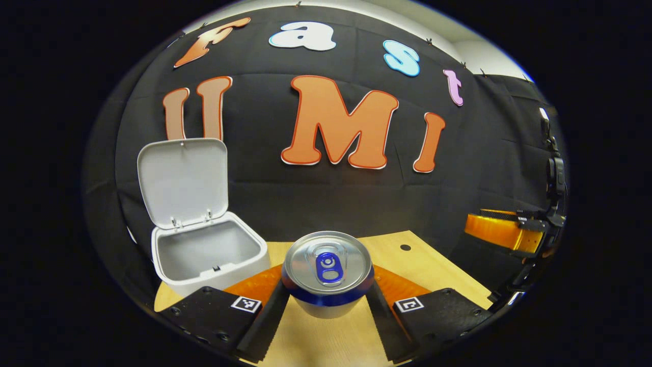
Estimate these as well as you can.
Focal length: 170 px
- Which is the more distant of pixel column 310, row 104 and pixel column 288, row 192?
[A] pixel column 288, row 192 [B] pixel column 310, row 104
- A
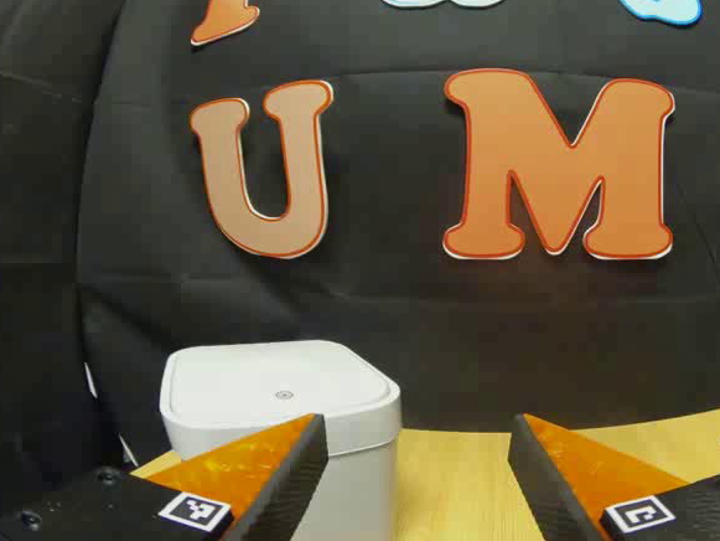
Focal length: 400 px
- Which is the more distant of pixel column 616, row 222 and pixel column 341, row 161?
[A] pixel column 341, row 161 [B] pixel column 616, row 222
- A
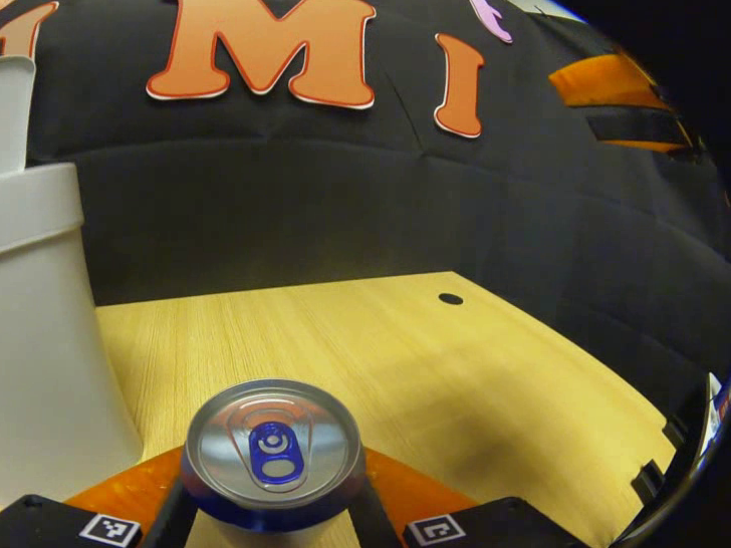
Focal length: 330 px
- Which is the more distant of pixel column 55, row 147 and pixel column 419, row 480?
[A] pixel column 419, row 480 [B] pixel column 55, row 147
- B
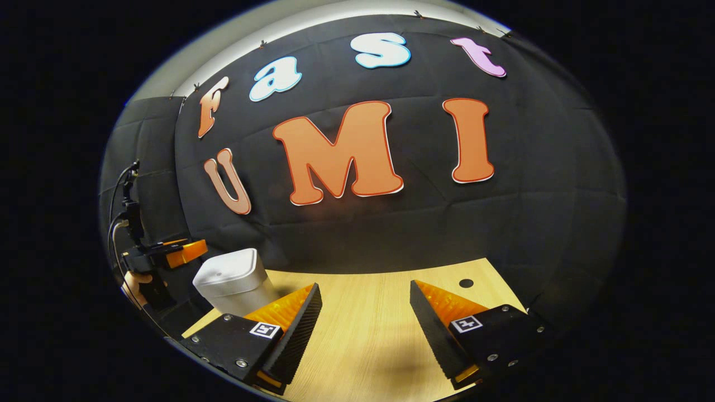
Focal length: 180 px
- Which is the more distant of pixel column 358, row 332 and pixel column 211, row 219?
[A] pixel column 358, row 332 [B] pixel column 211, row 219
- B
